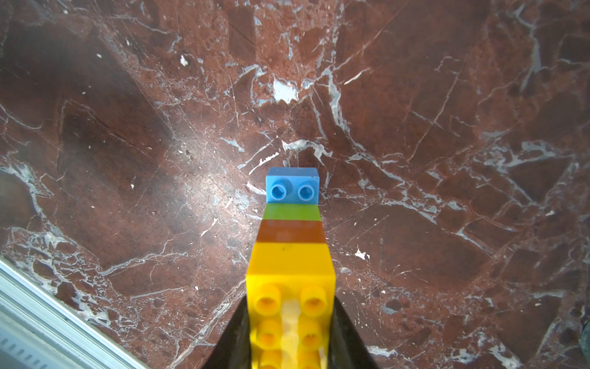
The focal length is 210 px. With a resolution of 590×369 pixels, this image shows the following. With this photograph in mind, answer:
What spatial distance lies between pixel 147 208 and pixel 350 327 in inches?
7.92

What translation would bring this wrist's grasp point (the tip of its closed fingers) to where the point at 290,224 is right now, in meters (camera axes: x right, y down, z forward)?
(0.000, -0.032, 0.010)

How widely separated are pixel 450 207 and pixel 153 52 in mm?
272

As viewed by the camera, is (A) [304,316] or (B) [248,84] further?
(B) [248,84]

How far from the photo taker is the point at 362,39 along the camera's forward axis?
147 mm

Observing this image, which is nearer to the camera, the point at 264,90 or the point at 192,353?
the point at 264,90

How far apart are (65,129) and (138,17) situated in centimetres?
11.0

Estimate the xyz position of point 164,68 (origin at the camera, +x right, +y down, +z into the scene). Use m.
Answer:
(-0.094, -0.084, 0.158)

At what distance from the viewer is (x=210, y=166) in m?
0.182

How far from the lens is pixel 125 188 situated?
192 mm

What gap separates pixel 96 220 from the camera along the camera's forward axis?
0.204 meters

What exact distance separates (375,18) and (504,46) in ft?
0.304

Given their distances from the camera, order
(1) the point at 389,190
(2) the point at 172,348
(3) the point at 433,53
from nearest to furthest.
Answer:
(3) the point at 433,53 → (1) the point at 389,190 → (2) the point at 172,348

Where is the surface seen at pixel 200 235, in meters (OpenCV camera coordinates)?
(-0.086, 0.045, 0.205)

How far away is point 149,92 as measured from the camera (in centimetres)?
16.4

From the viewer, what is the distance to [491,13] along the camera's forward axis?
0.140 metres

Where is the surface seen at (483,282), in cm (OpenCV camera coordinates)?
(19.9, 9.1, 21.0)

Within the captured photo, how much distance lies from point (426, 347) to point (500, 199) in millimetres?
179

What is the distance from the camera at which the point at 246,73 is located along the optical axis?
157mm

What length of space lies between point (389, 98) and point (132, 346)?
38.7cm

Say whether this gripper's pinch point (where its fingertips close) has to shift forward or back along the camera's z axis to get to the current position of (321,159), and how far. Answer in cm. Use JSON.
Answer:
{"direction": "forward", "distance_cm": 8.1}

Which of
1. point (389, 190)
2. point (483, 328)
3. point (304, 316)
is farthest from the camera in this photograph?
point (483, 328)

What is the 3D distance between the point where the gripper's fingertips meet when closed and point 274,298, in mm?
25

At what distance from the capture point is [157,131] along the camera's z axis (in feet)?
0.570

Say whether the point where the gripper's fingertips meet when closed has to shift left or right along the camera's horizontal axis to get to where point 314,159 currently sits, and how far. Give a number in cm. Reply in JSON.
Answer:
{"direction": "right", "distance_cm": 2.2}

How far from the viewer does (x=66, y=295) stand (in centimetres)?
23.8

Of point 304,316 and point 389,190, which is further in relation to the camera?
point 389,190
